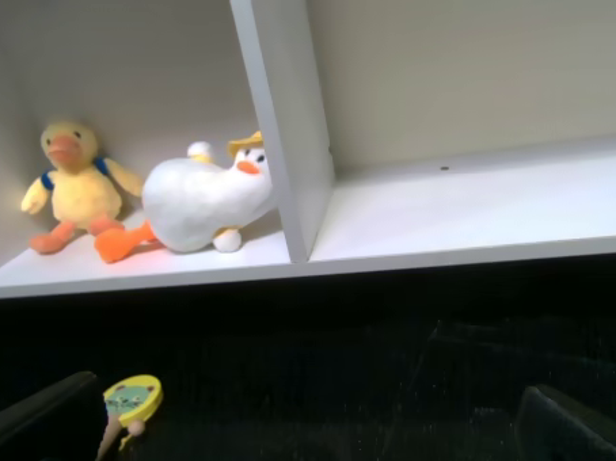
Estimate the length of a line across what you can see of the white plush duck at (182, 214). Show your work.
True span ≈ 7.4 cm
Endpoints: (173, 158), (189, 249)
Span in pixels = √((189 − 173)² + (249 − 158)²) = 92 px
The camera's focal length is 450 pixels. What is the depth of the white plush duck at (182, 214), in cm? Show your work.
Depth = focal length × true span / span in pixels = 450 × 7.4 / 92 = 36.2 cm
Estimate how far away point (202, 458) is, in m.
0.295
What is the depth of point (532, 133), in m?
0.455
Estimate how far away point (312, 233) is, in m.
0.345
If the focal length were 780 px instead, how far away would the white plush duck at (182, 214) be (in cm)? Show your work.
Depth = focal length × true span / span in pixels = 780 × 7.4 / 92 = 62.7 cm
